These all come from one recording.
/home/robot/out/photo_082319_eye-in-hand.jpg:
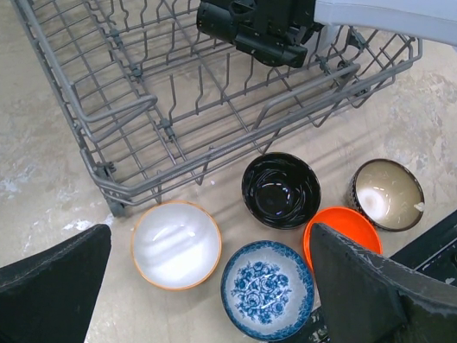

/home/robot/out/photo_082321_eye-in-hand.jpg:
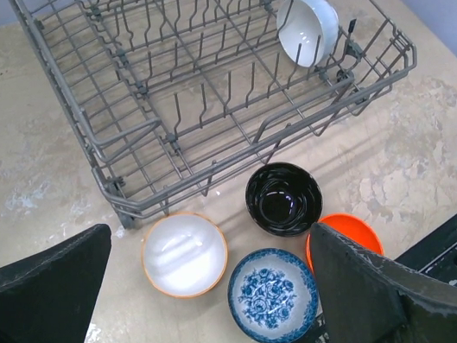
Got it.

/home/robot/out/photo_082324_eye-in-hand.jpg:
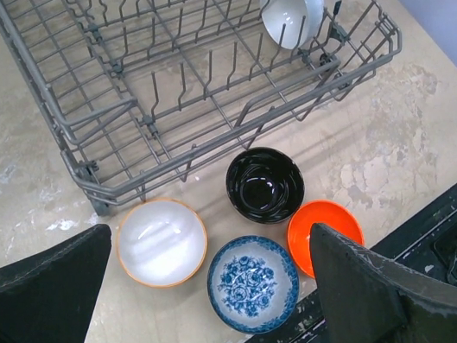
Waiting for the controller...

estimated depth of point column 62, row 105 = 51.2 cm
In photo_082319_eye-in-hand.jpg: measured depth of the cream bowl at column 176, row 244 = 45.9 cm
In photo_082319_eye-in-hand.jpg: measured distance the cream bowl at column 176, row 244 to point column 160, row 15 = 41.8 cm
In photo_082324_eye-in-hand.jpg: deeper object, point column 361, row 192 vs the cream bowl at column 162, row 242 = point column 361, row 192
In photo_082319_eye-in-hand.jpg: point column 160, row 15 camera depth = 61.3 cm
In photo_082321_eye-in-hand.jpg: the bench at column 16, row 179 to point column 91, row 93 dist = 18.2 cm
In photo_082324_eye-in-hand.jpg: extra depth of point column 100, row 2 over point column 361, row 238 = 11.8 cm
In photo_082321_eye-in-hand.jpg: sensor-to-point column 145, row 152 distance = 54.4 cm
